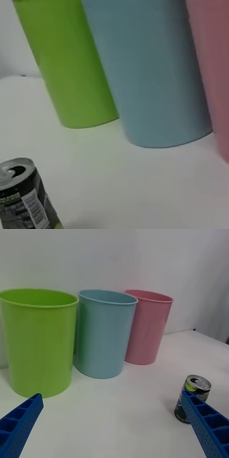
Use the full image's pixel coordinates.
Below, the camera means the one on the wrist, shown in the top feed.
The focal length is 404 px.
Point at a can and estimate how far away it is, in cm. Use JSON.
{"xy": [24, 215], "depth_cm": 35.6}
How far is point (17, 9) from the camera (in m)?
0.598
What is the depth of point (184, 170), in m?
0.486
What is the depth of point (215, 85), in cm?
42.0
